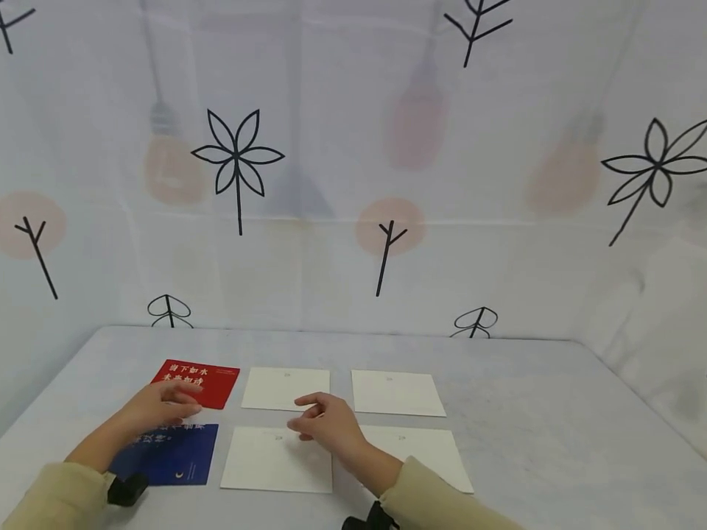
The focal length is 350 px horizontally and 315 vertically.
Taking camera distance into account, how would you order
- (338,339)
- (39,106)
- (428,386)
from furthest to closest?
(338,339)
(428,386)
(39,106)

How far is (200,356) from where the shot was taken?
0.62 meters

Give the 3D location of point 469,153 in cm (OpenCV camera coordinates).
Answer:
(16.9, -18.4, 54.6)

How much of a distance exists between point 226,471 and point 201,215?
0.43 metres

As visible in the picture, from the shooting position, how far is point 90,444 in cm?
34.3

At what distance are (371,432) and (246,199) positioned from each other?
44.6 cm

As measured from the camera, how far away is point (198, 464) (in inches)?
17.34

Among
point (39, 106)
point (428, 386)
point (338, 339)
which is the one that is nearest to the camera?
point (39, 106)

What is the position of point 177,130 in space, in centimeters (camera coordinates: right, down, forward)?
(-26.5, -22.6, 48.7)

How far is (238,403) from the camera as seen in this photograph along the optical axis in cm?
53.3

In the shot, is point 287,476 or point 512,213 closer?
point 287,476

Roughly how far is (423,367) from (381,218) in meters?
0.31

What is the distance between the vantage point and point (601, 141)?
55.6 cm

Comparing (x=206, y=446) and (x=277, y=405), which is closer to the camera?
(x=206, y=446)

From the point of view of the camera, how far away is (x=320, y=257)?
0.63 m

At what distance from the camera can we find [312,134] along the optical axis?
0.51m

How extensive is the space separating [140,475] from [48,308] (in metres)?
0.38

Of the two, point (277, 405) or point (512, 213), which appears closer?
point (277, 405)

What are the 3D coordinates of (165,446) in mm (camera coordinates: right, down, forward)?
(-264, 285, 454)

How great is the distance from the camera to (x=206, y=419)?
49.9 cm

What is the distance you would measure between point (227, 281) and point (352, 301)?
0.811ft

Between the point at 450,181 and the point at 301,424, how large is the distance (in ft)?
1.48

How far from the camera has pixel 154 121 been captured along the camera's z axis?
47.7 cm
